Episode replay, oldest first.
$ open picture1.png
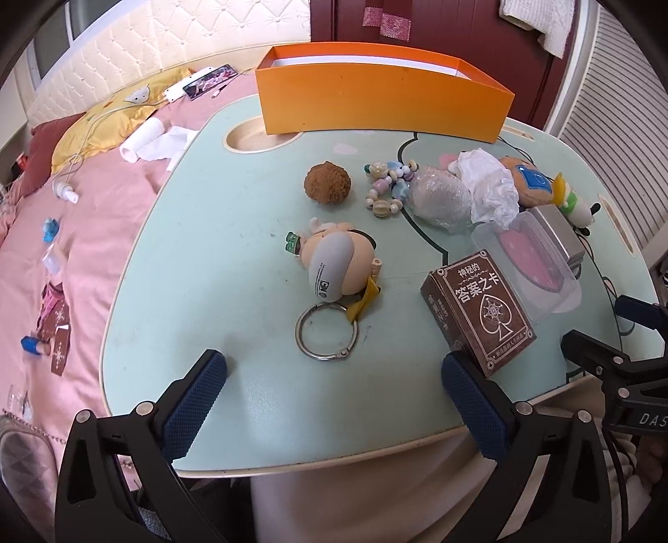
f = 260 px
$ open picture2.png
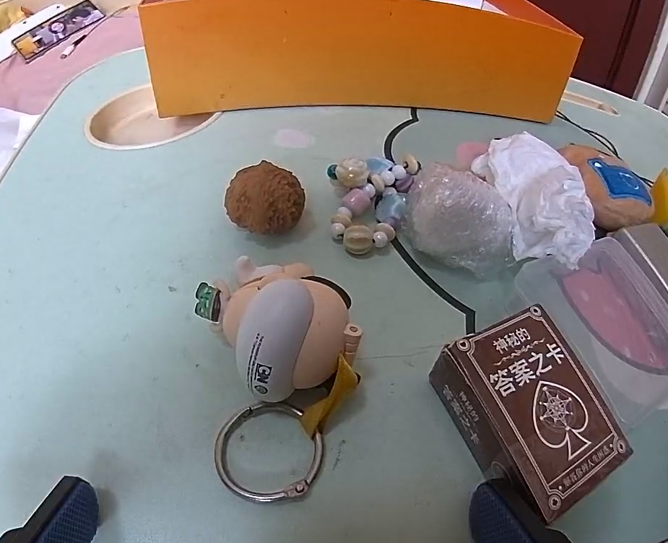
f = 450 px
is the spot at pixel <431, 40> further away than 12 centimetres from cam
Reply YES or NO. YES
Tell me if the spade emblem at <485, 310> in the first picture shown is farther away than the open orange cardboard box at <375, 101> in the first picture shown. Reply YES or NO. NO
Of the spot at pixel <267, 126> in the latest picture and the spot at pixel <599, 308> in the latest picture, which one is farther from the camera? The spot at pixel <267, 126> in the latest picture
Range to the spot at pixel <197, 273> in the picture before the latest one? 13.4 centimetres
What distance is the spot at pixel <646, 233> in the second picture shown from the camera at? 16.5 centimetres
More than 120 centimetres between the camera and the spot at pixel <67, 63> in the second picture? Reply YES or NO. NO
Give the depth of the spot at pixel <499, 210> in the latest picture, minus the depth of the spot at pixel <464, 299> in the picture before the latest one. 4.0 centimetres
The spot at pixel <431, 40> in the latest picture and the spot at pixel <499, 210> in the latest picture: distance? 11.1 centimetres
